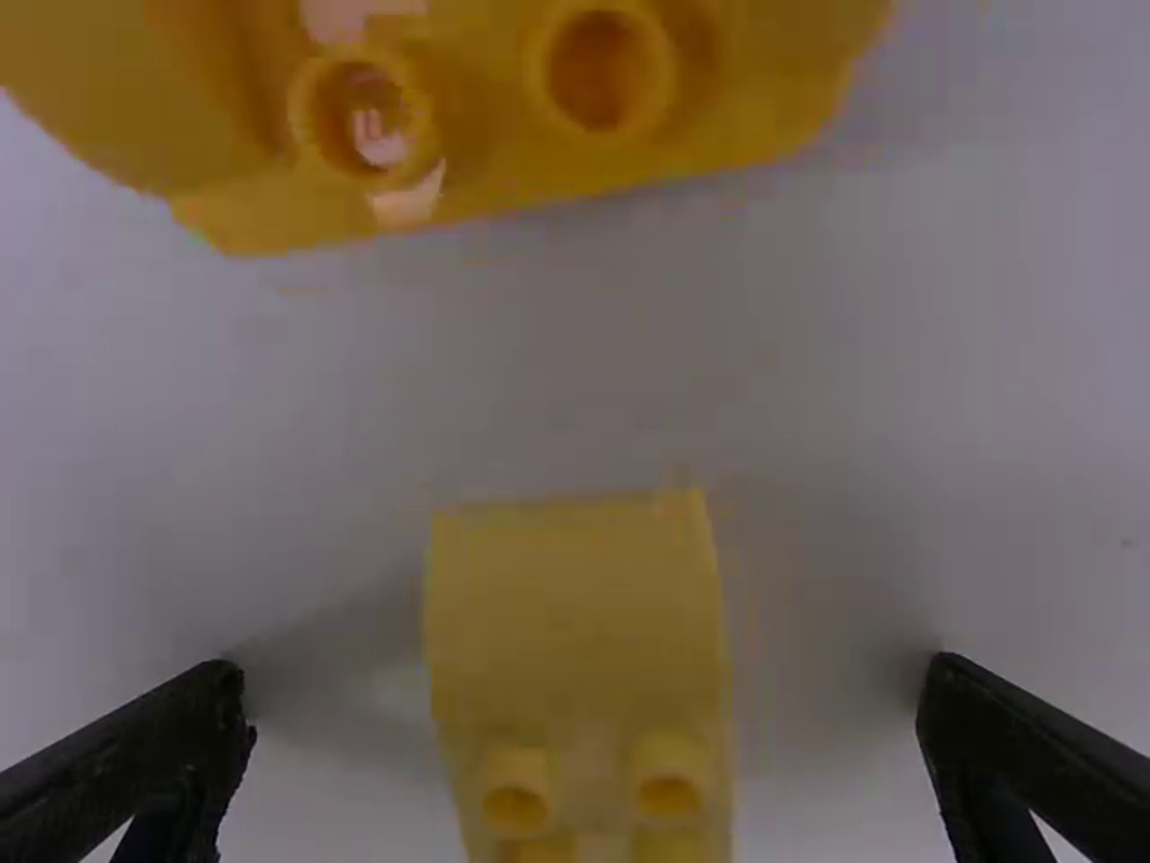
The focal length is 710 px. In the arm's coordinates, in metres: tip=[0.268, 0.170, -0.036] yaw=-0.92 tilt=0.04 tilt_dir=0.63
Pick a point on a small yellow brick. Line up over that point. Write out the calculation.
Small yellow brick: at (581, 631)
Spot straight below the gripper: (582, 698)
Error right in the image ≈ 0.000 m
Error up in the image ≈ 0.024 m
Image right, in the arm's axes = (cos(yaw), sin(yaw)) = (cos(-0.92), sin(-0.92)) = (0.606, -0.796)
Image up, in the arm's axes = (-sin(yaw), cos(yaw)) = (0.796, 0.606)
Move = error right · image right + error up · image up = 0.000 · (0.606, -0.796) + 0.024 · (0.796, 0.606) = (0.019, 0.015) m
New position = tip + move = (0.268, 0.170) + (0.019, 0.015) = (0.287, 0.185) m
Distance to move = √(0.019² + 0.015²) = 0.024 m
Lined up before the move (within 0.02 m)? 0.024 ≥ 0.02, so no
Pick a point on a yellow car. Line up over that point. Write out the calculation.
Yellow car: at (486, 106)
Spot straight below the gripper: (582, 698)
Error right in the image ≈ -0.005 m
Error up in the image ≈ 0.072 m
Image right, in the arm's axes = (cos(yaw), sin(yaw)) = (cos(-0.92), sin(-0.92)) = (0.606, -0.796)
Image up, in the arm's axes = (-sin(yaw), cos(yaw)) = (0.796, 0.606)
Move = error right · image right + error up · image up = -0.005 · (0.606, -0.796) + 0.072 · (0.796, 0.606) = (0.054, 0.048) m
New position = tip + move = (0.268, 0.170) + (0.054, 0.048) = (0.322, 0.218) m
Distance to move = √(0.054² + 0.048²) = 0.072 m
Lined up before the move (within 0.02 m)? 0.072 ≥ 0.02, so no
